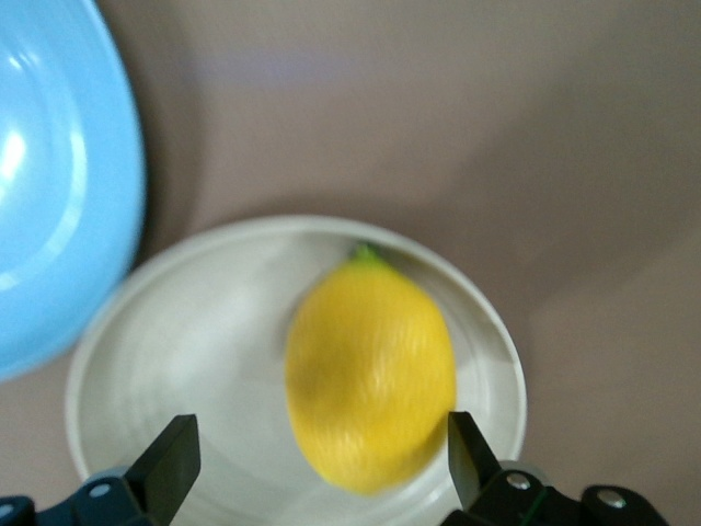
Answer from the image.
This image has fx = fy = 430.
Input: Find out if the lemon is farther than 29 centimetres from the camera
Output: No.
Input: What is the depth value of point <110, 147>?
Output: The distance between the lens and point <110, 147> is 14.6 centimetres.
